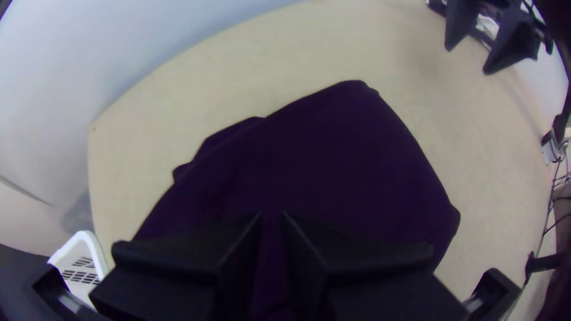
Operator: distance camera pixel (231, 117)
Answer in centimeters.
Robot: 25.6 centimeters
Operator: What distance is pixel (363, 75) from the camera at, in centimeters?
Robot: 25.5 centimeters
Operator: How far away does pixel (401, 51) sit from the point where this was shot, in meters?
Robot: 0.269 meters
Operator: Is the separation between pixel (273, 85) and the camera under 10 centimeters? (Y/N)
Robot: N
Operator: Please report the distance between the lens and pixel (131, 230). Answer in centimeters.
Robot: 21.9 centimeters
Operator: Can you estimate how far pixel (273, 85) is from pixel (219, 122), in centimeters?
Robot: 8.9 centimeters
